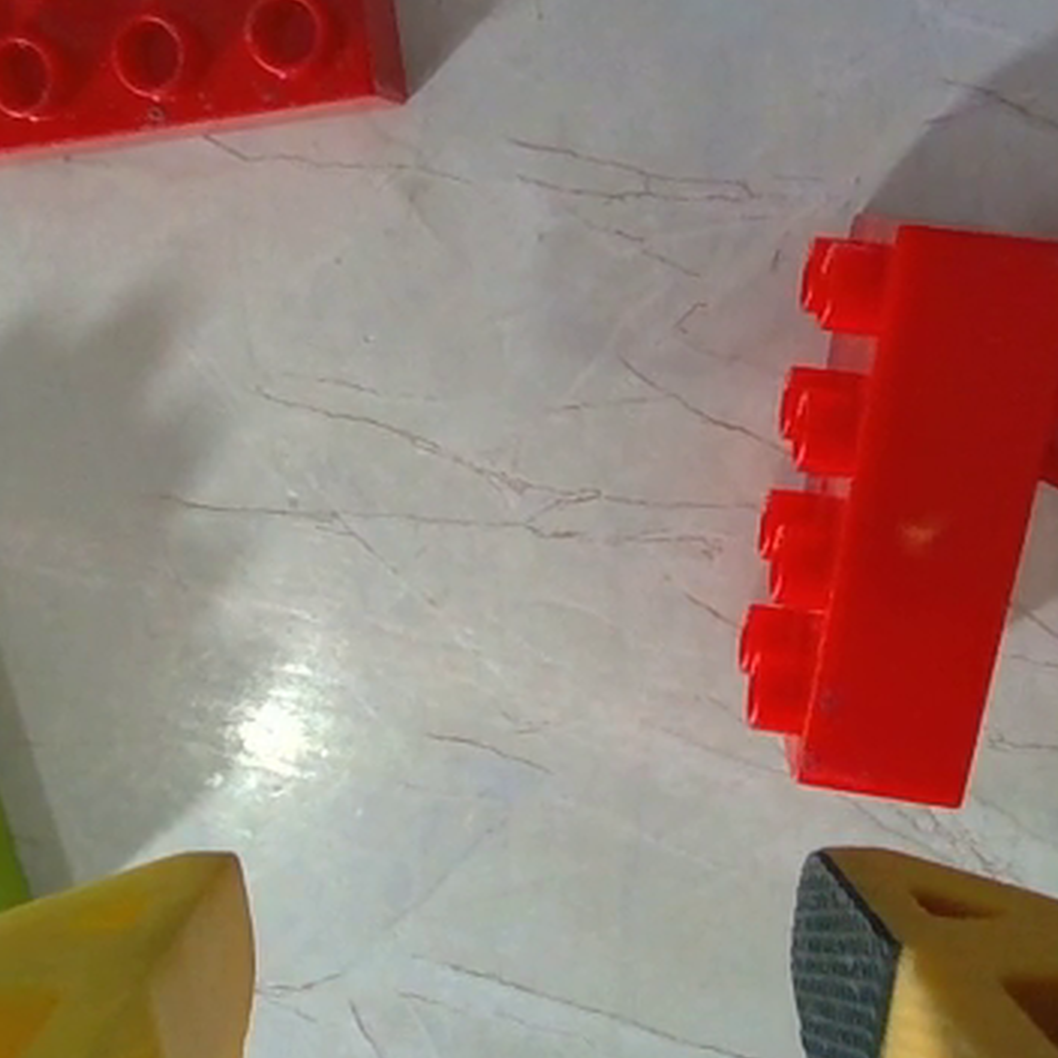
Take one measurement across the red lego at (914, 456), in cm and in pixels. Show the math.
Physical span ≈ 6.2 cm
Endpoints: (856, 790), (953, 234)
Span in the image = √((953 − 856)² + (790 − 234)²) = 564 px
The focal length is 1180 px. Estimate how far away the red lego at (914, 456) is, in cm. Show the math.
Distance = focal length × physical span / span in the image = 1180 × 6.2 / 564 = 13.0 cm
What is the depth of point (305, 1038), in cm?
18.9
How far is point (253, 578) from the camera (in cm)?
17.1
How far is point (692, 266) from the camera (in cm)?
15.2
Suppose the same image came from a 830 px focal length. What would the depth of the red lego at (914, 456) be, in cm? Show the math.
Distance = focal length × physical span / span in the image = 830 × 6.2 / 564 = 9.1 cm
